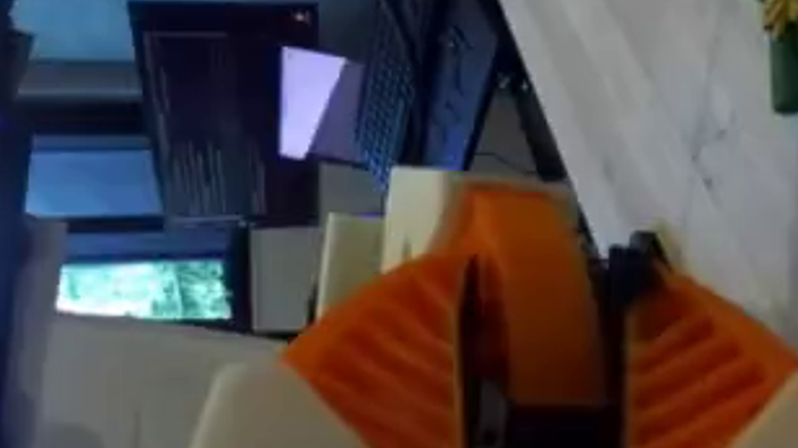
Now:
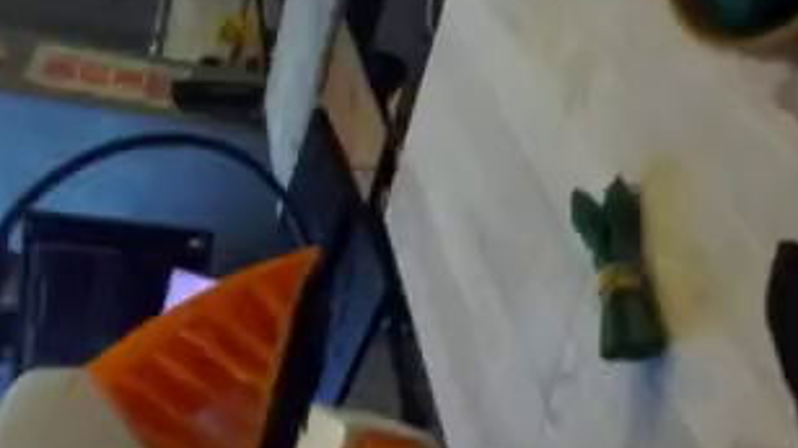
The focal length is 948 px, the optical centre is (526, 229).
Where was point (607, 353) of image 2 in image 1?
[784, 106]
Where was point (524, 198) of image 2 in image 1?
out of view
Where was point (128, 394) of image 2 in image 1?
on the gripper
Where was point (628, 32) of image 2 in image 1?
out of view
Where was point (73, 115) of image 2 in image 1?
out of view
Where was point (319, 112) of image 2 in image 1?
out of view
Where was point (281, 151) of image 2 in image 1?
out of view
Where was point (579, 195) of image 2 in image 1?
out of view
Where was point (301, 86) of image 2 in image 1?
out of view
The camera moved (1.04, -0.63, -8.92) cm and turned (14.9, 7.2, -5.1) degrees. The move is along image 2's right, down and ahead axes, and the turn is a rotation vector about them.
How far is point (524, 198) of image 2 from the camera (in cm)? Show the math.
Match in image 1: out of view, so can't triangulate
Estimated depth ≈ 63.9 cm
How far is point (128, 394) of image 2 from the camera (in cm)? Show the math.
Match in image 1: it moves with the camera, so can't triangulate
Estimated depth ≈ 15.2 cm
